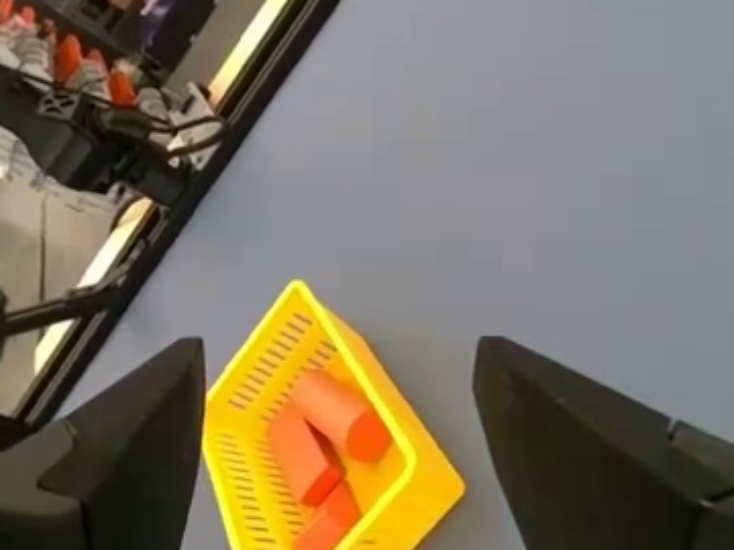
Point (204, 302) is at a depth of 58 centimeters.
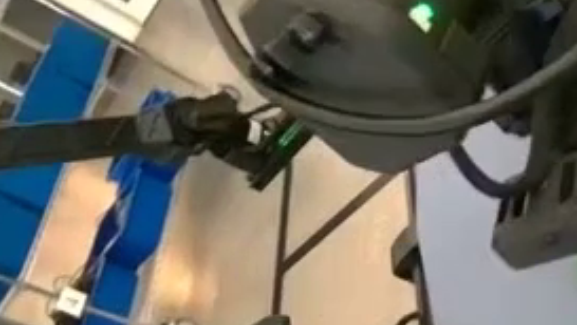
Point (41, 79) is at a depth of 365 centimeters.
